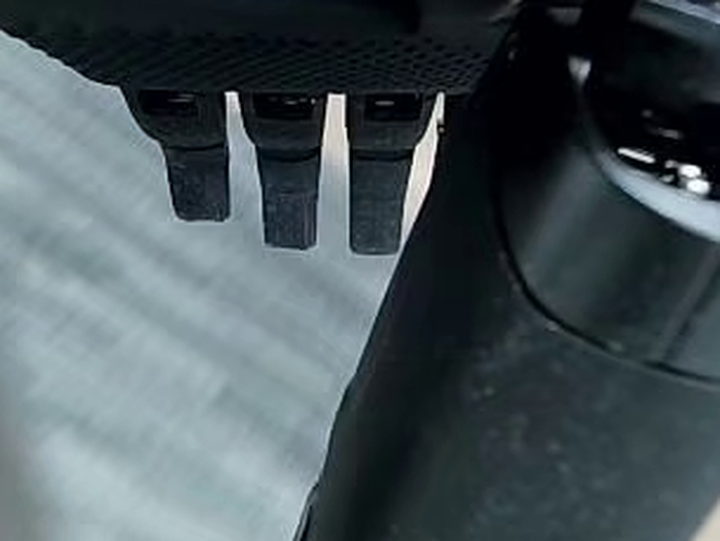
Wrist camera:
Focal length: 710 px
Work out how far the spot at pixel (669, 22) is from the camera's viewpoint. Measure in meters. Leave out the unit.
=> 0.053
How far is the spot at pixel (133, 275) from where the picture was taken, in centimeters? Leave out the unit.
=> 56.7
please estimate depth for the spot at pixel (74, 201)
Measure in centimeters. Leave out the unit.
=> 54.9
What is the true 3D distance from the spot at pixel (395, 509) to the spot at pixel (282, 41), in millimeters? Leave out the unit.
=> 47
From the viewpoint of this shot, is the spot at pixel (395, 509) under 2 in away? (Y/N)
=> N.
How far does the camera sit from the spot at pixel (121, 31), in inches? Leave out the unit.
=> 2.7
